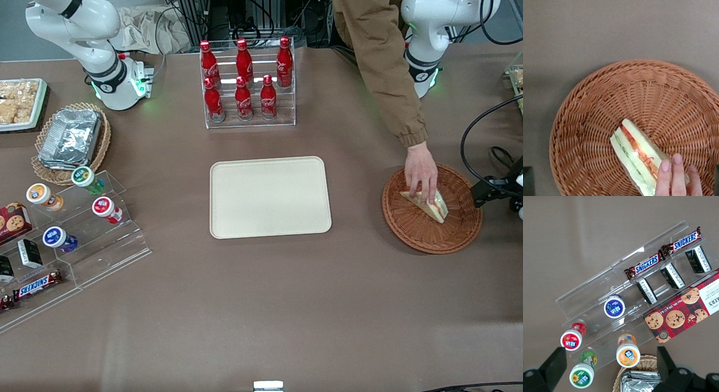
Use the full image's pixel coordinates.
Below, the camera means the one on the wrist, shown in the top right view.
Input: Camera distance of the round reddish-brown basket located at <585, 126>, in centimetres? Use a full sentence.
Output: The distance from the camera to the round reddish-brown basket located at <585, 126> is 54.4cm.
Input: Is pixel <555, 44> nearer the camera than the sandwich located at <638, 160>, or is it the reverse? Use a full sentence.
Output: Of pixel <555, 44> and the sandwich located at <638, 160>, the lower depth value goes to the sandwich located at <638, 160>.
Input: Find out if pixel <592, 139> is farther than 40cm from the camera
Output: Yes.
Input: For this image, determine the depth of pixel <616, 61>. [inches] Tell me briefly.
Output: Pixel <616, 61> has a depth from the camera of 20.6in.
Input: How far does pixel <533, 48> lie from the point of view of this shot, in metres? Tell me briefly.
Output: The camera sees pixel <533, 48> at a depth of 0.542m.
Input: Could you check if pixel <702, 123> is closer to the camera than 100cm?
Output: Yes.
